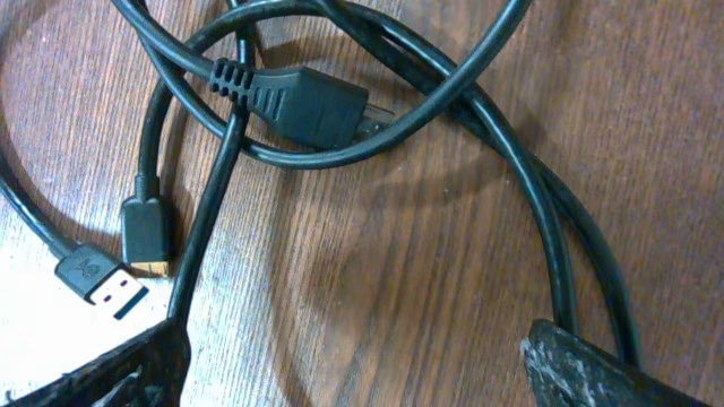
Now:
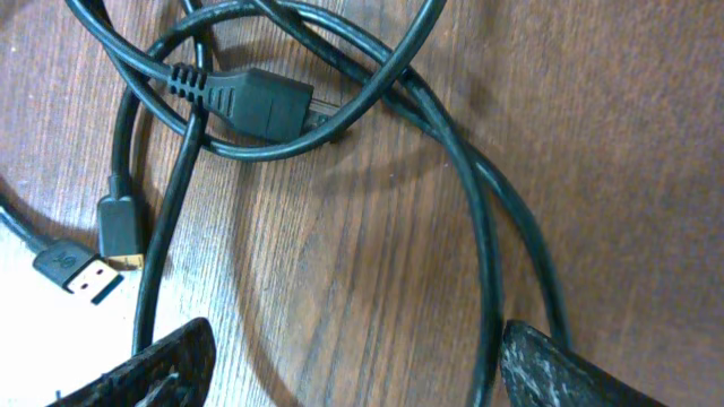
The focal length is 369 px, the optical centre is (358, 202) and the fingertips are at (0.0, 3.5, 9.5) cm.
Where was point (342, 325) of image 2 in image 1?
[384, 351]
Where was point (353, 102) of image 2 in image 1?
[416, 110]
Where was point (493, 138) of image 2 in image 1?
[562, 153]
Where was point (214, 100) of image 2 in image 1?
[260, 100]
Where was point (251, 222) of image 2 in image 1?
[289, 234]
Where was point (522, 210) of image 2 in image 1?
[593, 236]
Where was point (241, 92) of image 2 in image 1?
[291, 93]
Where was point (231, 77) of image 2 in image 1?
[280, 76]
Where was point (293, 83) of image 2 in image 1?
[349, 86]
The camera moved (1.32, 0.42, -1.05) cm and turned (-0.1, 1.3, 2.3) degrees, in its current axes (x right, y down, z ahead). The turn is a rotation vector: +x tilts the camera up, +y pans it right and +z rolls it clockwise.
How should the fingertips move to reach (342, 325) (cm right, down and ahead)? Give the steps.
Same point in image 1: (384, 351)
Lens distortion: small
With the camera's turn undone = (384, 351) rotated by (0.1, -1.3, -2.3) degrees = (382, 349)
Shift in x = 382 - 342 = 40 px
Pixels from centre = 382 - 358 = 24 px
Depth = (focal length × move right - pixels from centre × move ahead) / shift = (369 × 1.32 - 24 × (-1.05)) / 40 = (487.08 - (-25.2)) / 40 = 512.28 / 40 = 12.8 cm
Right of the camera = (x - centre x) × depth / focal length = (342 - 358) × 12.8 / 369 = -0.6 cm
Down from the camera = (y - centre y) × depth / focal length = (325 - 202) × 12.8 / 369 = 4.3 cm
From the fingertips = (right, down, depth) - fingertips = (-0.6, 4.3, 12.8) - (0.0, 3.5, 9.5) = (-0.6, 0.8, 3.3) cm
Between the fingers? no
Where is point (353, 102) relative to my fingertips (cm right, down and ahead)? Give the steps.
Same point in image 1: (416, 110)
Lens distortion: small
With the camera's turn undone = (416, 110) rotated by (0.1, -1.3, -2.3) degrees = (404, 108)
Shift in x = 404 - 353 = 51 px
Pixels from centre = 404 - 358 = 46 px
Depth = (focal length × move right - pixels from centre × move ahead) / shift = (369 × 1.32 - 46 × (-1.05)) / 51 = (487.08 - (-48.3)) / 51 = 535.38 / 51 = 10.5 cm
Right of the camera = (x - centre x) × depth / focal length = (353 - 358) × 10.5 / 369 = -0.1 cm
Down from the camera = (y - centre y) × depth / focal length = (102 - 202) × 10.5 / 369 = -2.8 cm
From the fingertips = (right, down, depth) - fingertips = (-0.1, -2.8, 10.5) - (0.0, 3.5, 9.5) = (-0.1, -6.3, 1.0) cm
Between the fingers? no
